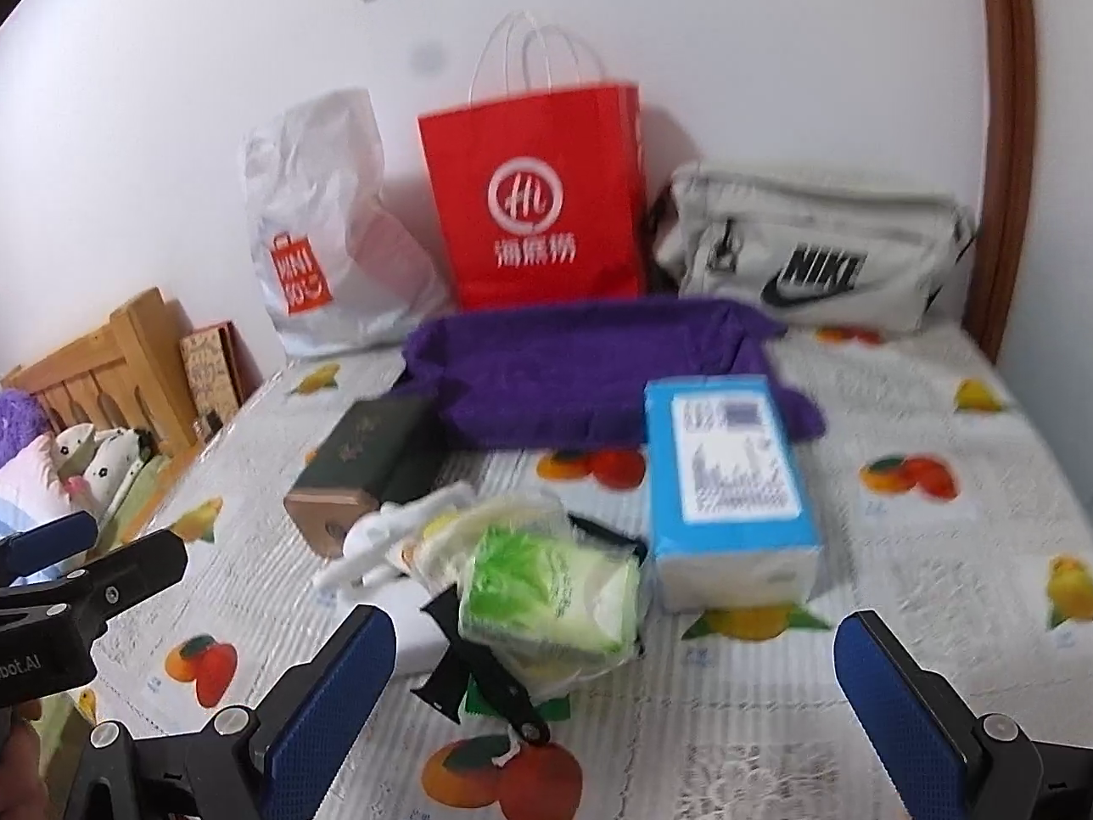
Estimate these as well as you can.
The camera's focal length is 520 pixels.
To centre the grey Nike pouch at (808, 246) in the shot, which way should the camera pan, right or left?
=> Right
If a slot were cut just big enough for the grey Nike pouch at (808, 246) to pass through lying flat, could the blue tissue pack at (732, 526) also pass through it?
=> Yes
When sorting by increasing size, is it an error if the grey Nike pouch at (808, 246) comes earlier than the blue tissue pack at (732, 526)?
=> Yes
